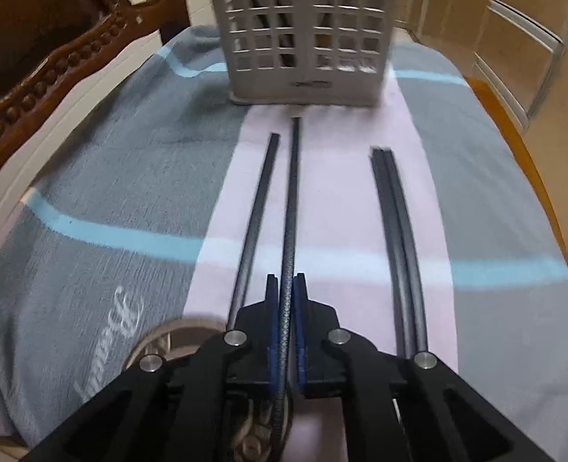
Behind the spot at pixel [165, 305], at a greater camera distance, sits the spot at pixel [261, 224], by 2.3 cm.
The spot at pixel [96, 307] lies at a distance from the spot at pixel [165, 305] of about 4.5 cm.
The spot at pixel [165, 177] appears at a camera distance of 17.4 cm.
